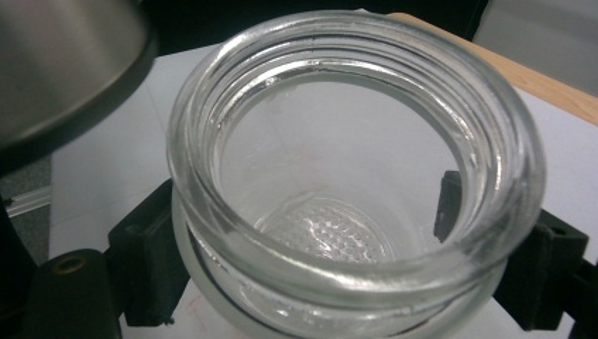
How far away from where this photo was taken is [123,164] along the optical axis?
29.2 centimetres

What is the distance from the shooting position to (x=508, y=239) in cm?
7.0

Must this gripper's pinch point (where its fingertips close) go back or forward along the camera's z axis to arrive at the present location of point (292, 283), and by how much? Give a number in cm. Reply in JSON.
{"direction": "back", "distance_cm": 5.4}

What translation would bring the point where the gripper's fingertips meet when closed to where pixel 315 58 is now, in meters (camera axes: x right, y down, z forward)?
(-0.002, -0.054, 0.019)

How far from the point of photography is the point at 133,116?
345mm

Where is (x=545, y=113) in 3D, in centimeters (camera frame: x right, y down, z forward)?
(27.2, -6.1, 33.5)

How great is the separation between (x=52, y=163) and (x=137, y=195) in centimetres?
10.6

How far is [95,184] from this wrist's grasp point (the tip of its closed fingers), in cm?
25.2

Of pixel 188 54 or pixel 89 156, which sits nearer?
pixel 89 156

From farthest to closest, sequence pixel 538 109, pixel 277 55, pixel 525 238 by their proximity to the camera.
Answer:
pixel 538 109, pixel 277 55, pixel 525 238

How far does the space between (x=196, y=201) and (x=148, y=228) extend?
0.01 meters

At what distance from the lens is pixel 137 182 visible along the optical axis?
27.6 cm

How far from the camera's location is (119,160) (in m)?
0.30

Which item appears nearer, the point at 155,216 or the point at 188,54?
the point at 155,216

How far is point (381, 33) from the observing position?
0.399 ft

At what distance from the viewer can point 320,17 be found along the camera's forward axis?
0.12 m

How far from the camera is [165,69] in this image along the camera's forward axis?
16.34 inches

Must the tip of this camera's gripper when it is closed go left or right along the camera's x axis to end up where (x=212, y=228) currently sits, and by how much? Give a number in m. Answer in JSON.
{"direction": "left", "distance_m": 0.027}

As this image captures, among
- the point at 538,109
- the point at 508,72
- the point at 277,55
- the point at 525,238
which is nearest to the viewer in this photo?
the point at 525,238

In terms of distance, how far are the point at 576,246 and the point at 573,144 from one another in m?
0.32

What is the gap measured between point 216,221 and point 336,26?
94 millimetres

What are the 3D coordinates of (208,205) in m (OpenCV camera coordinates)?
(-0.020, 0.008, 0.068)

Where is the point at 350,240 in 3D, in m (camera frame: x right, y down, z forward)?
(0.027, 0.037, 0.157)

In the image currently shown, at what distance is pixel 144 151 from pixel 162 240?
0.27 m

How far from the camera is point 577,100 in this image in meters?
0.38

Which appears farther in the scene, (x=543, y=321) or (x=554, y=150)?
(x=554, y=150)

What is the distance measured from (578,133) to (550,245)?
13.44 inches
